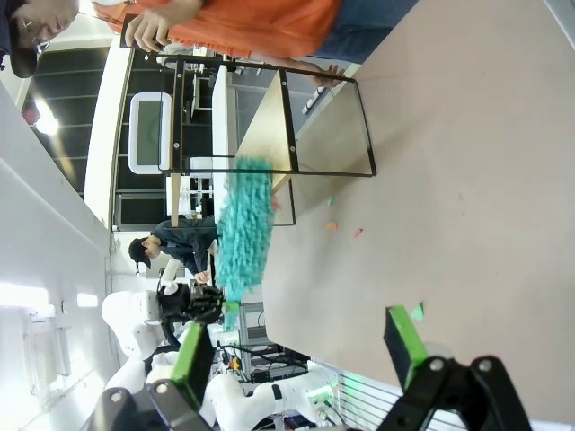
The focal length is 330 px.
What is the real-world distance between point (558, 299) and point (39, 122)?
5232 millimetres

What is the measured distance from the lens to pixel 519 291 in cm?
28.7

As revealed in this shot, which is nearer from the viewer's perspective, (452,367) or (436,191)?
(452,367)

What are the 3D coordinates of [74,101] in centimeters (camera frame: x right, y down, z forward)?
(-362.5, -205.5, 435.3)

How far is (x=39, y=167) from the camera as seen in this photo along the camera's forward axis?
241.5 centimetres

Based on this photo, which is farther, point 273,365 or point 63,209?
point 63,209

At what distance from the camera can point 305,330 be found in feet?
2.823

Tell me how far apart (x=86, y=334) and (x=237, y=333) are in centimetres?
255.5

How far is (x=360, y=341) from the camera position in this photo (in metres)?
0.603

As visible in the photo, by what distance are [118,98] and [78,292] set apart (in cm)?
326.3

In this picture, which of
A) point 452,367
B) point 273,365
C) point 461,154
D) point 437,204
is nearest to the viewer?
point 452,367

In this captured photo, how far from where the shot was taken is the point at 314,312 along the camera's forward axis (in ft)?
2.628

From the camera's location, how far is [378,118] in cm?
53.0

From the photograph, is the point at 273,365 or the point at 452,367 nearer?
the point at 452,367

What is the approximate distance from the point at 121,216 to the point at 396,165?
5.289m

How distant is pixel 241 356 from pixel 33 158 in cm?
252.4

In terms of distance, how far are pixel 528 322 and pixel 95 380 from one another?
15.218 feet

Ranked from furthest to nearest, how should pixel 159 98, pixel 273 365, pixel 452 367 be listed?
pixel 273 365 > pixel 159 98 > pixel 452 367

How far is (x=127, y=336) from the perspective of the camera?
0.674 metres

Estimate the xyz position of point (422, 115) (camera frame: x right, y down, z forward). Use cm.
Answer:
(19.9, -15.7, 42.8)

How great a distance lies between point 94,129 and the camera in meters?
4.524

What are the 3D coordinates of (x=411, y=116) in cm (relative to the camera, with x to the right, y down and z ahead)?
(18.9, -16.1, 44.9)

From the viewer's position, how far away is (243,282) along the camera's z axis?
2.151 feet
